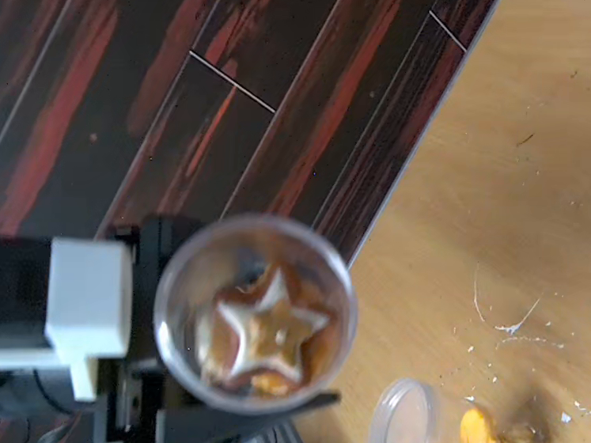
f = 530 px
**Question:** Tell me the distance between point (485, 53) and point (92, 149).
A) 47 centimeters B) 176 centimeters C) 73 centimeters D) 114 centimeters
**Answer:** A

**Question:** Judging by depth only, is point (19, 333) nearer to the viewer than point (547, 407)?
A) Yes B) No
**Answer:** A

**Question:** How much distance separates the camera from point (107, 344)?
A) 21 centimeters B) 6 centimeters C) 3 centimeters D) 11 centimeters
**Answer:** A

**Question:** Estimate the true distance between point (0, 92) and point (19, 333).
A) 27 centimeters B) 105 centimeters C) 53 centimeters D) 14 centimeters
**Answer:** C

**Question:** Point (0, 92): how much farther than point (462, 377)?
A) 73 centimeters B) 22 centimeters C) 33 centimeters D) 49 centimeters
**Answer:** B

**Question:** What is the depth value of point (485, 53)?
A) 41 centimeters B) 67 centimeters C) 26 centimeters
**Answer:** B

